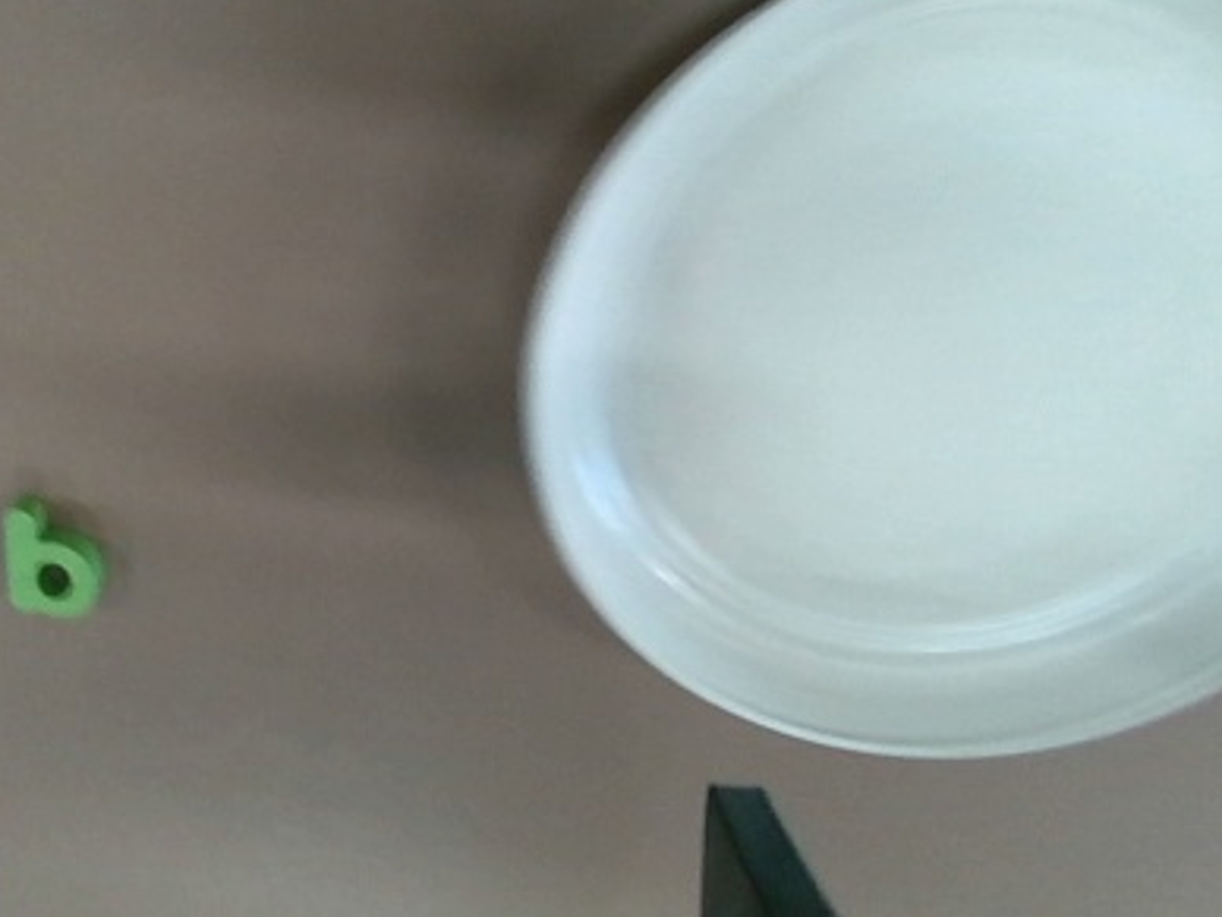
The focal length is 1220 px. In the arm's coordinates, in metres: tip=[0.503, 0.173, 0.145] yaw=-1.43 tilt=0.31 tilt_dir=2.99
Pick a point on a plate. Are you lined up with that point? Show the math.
Plate: pixel (977, 408)
Where the gripper would land: (439, 370)
Offset right in the image ~ 0.127 m
Offset up in the image ~ -0.004 m
Image right, in the arm's axes = (cos(yaw), sin(yaw)) = (cos(-1.43), sin(-1.43)) = (0.140, -0.990)
Image up, in the arm's axes = (-sin(yaw), cos(yaw)) = (0.990, 0.140)
Move = offset right * image right + offset up * image up = 0.127 * (0.140, -0.990) + (-0.004) * (0.990, 0.140) = (0.014, -0.126) m
Target = tip + move = (0.503, 0.173) + (0.014, -0.126) = (0.517, 0.047) m
Distance to move = sqrt(0.014**2 + (-0.126)**2) = 0.127 m
Lined up (within 0.02 m)? 0.127 >= 0.02, so no
